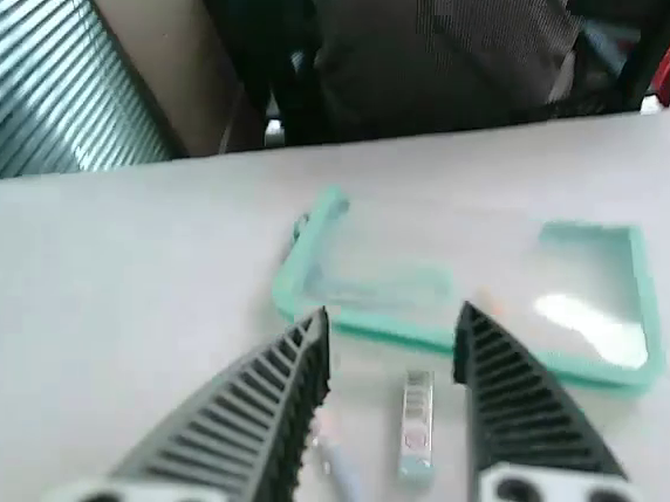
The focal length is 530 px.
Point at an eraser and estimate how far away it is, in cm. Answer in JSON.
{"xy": [416, 441], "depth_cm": 25.6}
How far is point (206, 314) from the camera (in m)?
0.340
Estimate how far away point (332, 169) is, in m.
0.424
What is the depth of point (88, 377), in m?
0.319
